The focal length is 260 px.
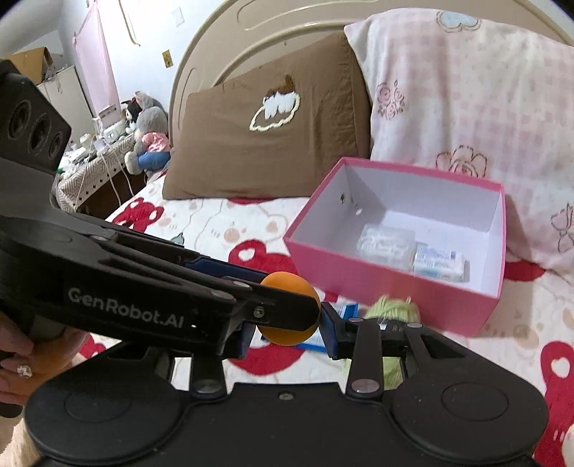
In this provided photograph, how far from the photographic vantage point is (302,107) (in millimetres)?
489

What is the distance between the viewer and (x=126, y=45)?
99.5 cm

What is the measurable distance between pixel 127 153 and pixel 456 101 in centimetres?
131.7

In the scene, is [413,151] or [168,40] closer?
[413,151]

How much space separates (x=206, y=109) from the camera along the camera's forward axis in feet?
2.334

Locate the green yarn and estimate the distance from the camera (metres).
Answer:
[394, 312], 0.280 metres

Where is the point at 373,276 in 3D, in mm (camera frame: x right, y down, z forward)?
(106, 33, 304)

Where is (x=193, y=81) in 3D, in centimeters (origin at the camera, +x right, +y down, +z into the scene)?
(-33.2, -61.2, 79.4)

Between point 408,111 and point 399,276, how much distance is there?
0.286m

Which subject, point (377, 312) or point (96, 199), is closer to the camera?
point (377, 312)

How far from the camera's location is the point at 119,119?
1.298 meters

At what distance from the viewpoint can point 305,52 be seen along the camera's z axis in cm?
46.1

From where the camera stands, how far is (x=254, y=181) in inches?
23.86

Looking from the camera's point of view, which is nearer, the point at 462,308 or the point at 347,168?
the point at 462,308

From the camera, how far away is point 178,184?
2.445ft

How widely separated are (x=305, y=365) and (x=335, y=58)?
544 mm

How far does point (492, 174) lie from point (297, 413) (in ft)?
1.476

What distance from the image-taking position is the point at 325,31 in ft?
1.424
